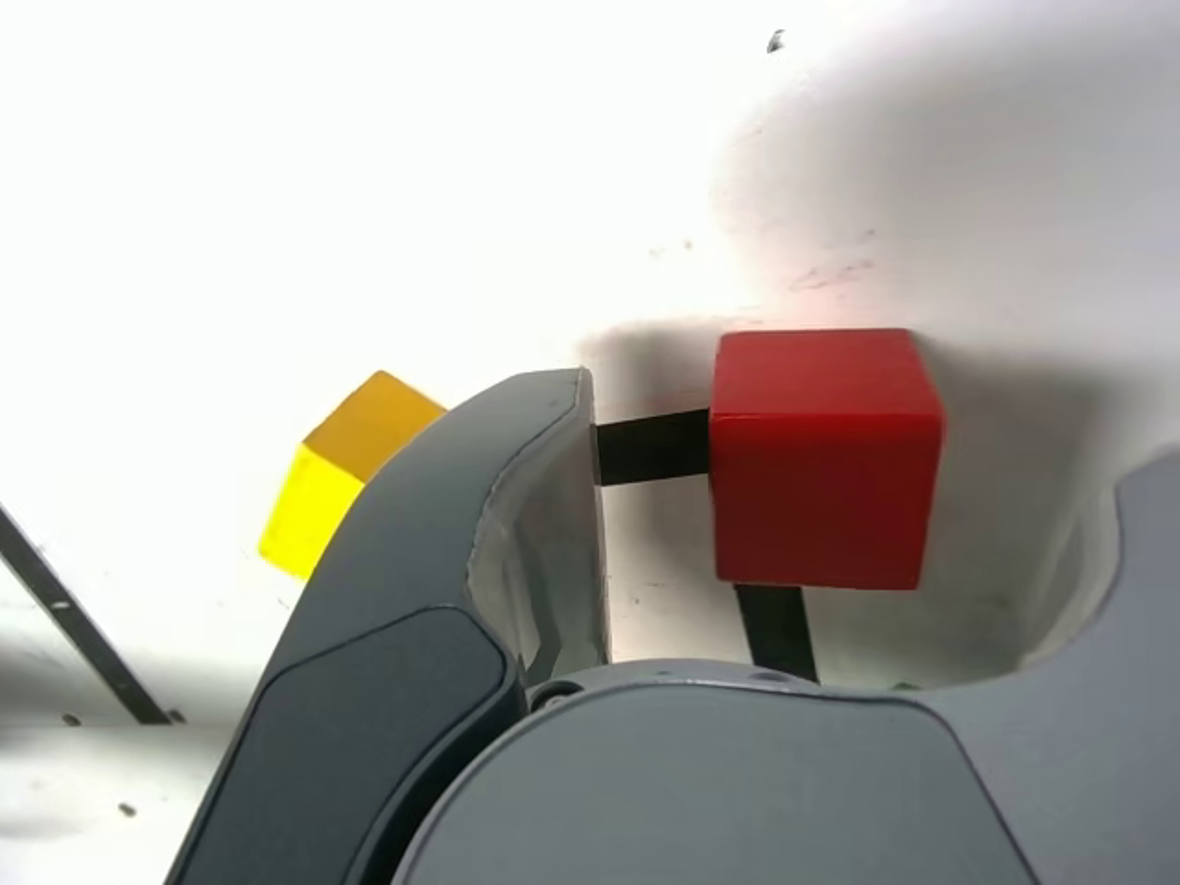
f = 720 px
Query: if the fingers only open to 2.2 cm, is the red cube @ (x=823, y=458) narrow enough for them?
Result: No
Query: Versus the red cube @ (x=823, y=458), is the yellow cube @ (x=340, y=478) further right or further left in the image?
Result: left
